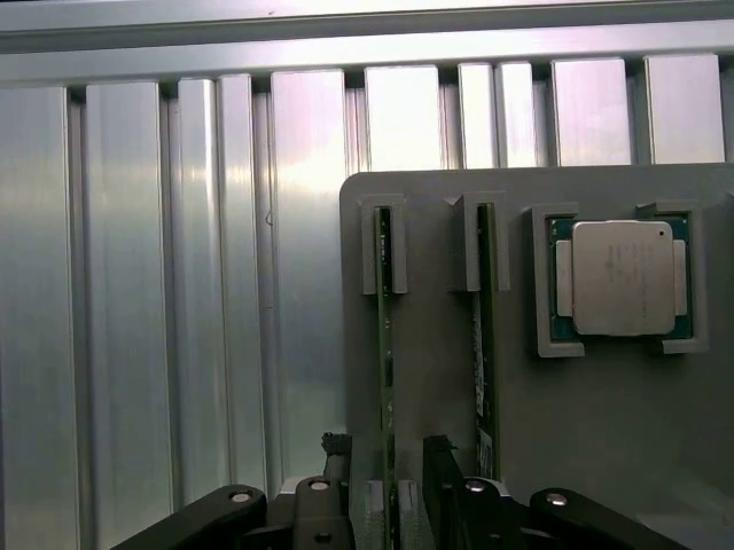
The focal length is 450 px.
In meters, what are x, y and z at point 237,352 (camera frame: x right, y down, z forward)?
(-0.053, 0.030, 0.185)

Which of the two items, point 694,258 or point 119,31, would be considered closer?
point 694,258

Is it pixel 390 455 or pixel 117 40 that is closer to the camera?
pixel 390 455

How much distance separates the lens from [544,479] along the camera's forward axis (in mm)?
178

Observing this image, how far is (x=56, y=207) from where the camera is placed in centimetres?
18.7

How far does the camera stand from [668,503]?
0.178 metres

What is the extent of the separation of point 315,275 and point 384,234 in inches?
1.52

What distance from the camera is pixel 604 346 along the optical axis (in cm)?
17.9

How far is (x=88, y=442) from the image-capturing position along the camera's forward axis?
0.184 meters

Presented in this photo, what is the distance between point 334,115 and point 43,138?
123 mm

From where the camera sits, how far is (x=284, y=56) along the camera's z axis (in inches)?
7.49

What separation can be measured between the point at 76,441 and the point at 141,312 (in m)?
0.060

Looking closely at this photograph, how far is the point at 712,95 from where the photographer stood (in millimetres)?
190

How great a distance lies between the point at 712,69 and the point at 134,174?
0.249 metres

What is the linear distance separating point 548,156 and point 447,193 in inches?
1.90

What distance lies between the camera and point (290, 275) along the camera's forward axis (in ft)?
0.608

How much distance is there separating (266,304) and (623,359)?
5.72 inches

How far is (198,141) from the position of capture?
0.189 meters

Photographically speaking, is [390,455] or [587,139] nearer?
[390,455]

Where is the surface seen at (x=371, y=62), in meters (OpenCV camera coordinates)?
(0.002, -0.092, 0.190)

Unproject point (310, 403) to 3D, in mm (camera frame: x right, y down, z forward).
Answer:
(-23, 50, 183)
